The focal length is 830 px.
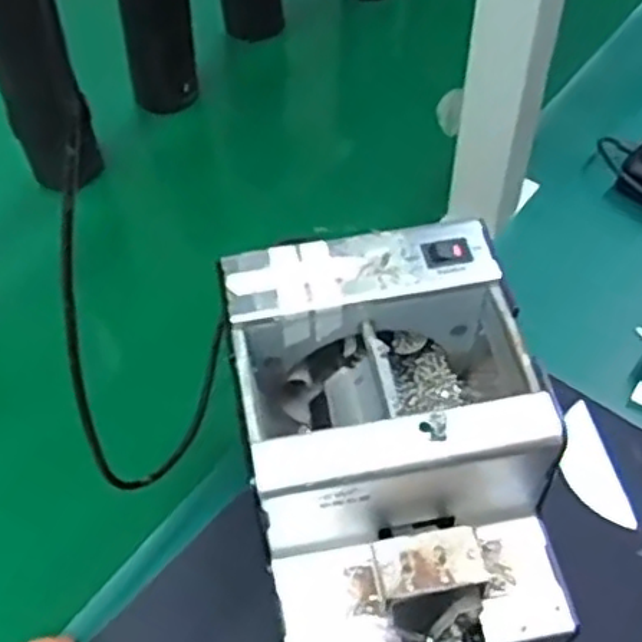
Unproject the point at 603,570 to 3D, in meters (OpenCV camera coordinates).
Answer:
(0.152, 0.134, 0.436)

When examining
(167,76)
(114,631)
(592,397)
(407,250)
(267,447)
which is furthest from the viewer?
(167,76)

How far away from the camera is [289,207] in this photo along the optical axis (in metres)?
0.841

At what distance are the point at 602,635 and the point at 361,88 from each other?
595 millimetres

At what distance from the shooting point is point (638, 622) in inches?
16.44

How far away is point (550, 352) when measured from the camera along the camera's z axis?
0.530 meters

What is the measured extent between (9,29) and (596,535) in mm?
500

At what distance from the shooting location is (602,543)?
0.447m

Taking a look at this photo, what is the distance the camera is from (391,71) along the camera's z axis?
853 mm

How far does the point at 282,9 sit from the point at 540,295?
39.9 cm

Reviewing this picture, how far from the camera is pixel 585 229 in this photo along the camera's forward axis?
61.0 cm

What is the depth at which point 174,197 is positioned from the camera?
78.8 cm

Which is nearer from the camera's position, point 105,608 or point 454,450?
point 454,450

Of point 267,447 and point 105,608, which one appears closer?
point 267,447

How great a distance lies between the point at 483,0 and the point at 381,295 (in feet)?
0.769

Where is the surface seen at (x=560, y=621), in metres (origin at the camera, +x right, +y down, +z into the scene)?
(0.101, 0.127, 0.341)

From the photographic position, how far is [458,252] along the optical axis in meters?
0.381

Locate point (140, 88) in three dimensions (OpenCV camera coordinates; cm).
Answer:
(-14.9, -18.9, 69.8)

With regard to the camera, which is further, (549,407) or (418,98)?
(418,98)

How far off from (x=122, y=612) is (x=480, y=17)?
400mm

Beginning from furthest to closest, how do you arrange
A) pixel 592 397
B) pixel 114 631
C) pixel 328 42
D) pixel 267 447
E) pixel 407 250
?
1. pixel 328 42
2. pixel 592 397
3. pixel 114 631
4. pixel 407 250
5. pixel 267 447

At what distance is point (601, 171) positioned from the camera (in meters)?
0.641
